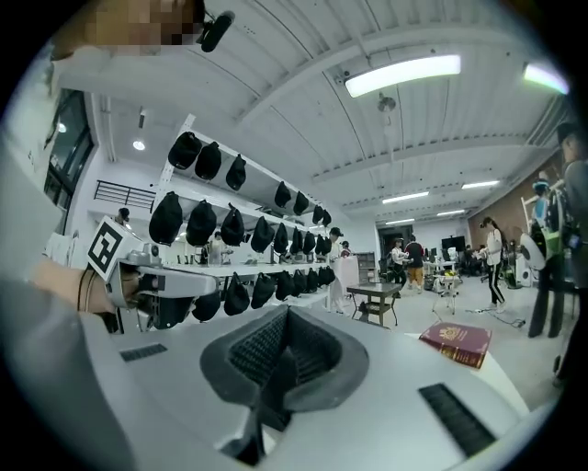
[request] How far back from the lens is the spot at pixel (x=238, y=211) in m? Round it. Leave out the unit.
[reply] 0.88
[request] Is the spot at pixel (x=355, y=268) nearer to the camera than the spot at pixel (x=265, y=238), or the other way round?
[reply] spot at pixel (x=265, y=238)
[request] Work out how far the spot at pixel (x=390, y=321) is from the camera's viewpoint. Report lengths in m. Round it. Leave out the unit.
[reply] 1.78
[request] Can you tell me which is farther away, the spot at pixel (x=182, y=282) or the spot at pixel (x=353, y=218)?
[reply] spot at pixel (x=353, y=218)
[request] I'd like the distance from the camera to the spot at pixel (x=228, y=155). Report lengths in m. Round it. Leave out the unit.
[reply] 0.90
